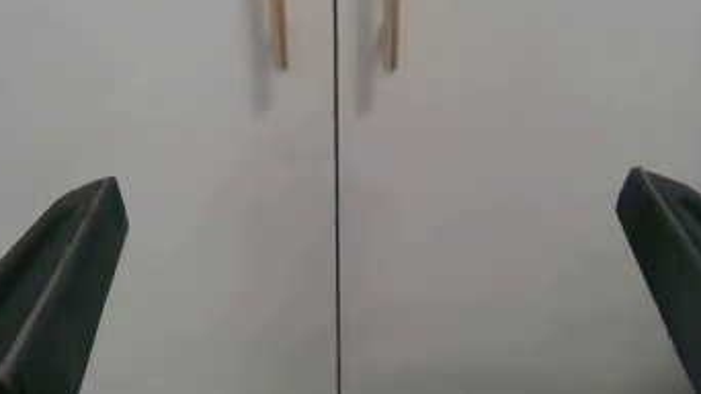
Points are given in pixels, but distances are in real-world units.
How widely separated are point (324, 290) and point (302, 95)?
0.674 ft

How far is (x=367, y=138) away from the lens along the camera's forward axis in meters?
0.56

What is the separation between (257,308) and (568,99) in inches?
13.79

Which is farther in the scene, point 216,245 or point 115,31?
point 216,245

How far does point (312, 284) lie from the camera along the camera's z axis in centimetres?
64.6

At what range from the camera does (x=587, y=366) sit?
0.71 m

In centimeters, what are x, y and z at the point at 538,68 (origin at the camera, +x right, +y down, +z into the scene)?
(14.8, -10.0, 53.2)

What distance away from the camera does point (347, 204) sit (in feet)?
1.96

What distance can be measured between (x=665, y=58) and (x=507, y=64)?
12.2cm

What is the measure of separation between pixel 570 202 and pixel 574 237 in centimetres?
3.9

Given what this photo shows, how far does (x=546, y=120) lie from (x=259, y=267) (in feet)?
0.95

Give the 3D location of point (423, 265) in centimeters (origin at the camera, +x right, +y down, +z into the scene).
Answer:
(7.0, 6.6, 63.6)

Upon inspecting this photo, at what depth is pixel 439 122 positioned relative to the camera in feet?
1.82

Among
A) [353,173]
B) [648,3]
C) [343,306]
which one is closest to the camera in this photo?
[648,3]

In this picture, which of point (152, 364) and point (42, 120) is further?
point (152, 364)

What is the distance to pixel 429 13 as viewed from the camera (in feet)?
1.66

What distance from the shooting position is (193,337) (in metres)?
0.68

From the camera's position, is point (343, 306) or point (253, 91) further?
point (343, 306)

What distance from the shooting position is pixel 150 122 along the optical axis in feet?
1.82

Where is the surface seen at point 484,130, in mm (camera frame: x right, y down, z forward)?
(112, -55, 560)

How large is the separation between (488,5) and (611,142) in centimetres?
16.3

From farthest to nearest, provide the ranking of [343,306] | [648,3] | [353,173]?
1. [343,306]
2. [353,173]
3. [648,3]

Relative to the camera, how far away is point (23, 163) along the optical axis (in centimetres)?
57.2
